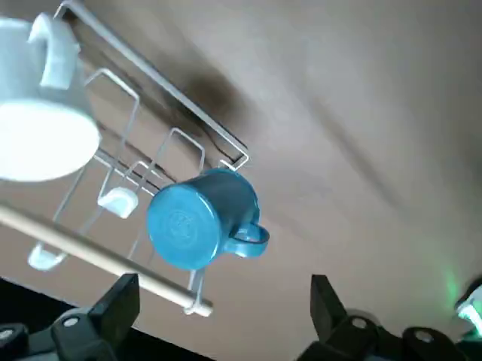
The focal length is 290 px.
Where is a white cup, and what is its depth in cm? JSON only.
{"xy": [41, 128], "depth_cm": 15.3}
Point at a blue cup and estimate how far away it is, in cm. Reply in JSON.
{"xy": [202, 218], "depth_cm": 19.9}
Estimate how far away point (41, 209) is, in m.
0.41
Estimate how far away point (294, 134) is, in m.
0.33
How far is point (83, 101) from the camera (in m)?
0.17
